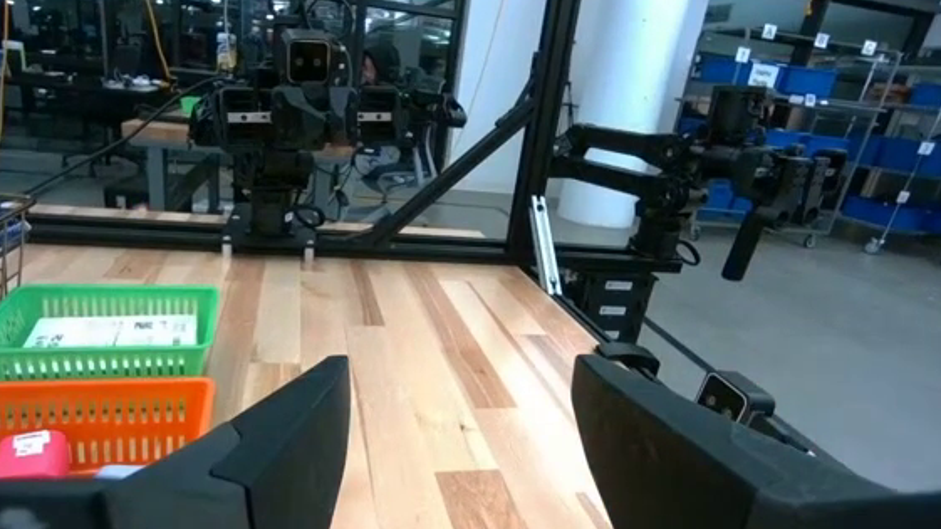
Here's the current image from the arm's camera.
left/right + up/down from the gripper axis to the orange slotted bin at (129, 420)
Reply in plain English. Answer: Aligning the claw with the orange slotted bin at (129, 420) in the gripper frame takes 7.2 in to the left and 5.1 in down.
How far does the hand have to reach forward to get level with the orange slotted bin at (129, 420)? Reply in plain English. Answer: Ignoring sideways offset, the orange slotted bin at (129, 420) is ahead of the fingertips along the approach axis by 7.0 in.
